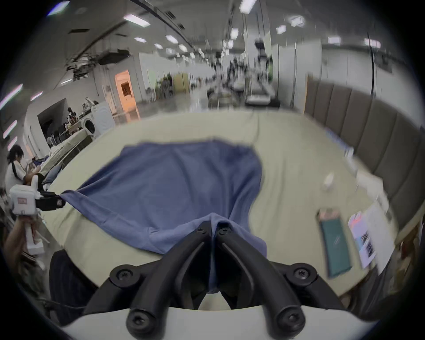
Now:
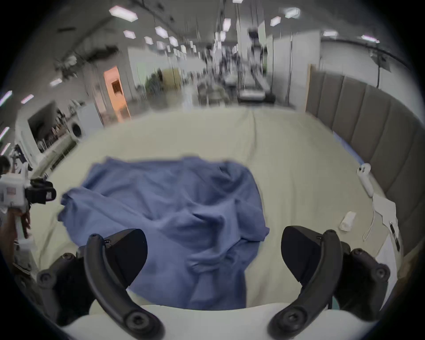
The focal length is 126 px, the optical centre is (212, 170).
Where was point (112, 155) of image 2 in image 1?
[141, 143]
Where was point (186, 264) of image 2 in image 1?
[213, 201]
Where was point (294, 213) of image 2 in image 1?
[284, 176]
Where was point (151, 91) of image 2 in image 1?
[161, 94]
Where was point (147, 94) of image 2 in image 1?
[156, 97]
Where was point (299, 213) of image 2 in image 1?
[288, 177]
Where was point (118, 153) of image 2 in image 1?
[147, 142]
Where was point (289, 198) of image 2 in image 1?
[281, 168]
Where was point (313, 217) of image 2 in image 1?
[299, 181]
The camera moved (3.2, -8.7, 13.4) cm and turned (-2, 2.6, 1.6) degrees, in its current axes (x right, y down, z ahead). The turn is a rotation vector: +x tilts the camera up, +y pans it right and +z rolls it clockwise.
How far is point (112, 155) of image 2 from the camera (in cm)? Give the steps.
Match in image 1: (141, 143)
Lens distortion: too large to triangulate
Estimated depth ≈ 44.2 cm
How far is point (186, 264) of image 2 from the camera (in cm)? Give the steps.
Match in image 1: (213, 201)
Lens distortion: too large to triangulate
Estimated depth ≈ 16.4 cm
